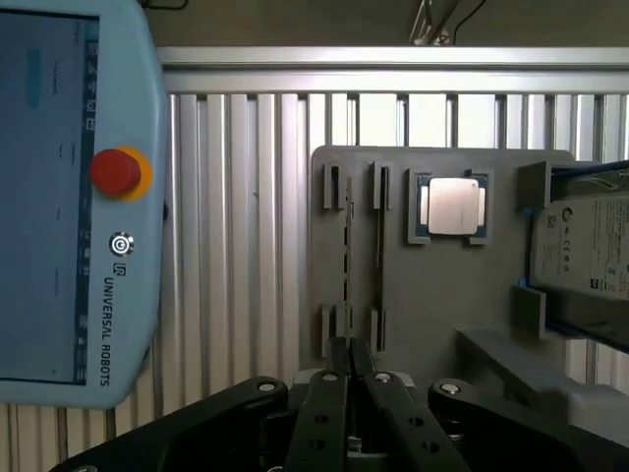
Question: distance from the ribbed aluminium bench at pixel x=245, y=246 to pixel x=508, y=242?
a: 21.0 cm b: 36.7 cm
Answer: a

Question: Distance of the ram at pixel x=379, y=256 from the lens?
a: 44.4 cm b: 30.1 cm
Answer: b

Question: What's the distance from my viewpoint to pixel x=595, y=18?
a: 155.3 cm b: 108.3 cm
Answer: b

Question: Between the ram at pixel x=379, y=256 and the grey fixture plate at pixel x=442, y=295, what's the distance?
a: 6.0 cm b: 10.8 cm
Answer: a

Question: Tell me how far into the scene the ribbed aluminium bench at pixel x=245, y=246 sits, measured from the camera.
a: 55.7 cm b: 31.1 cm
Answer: b

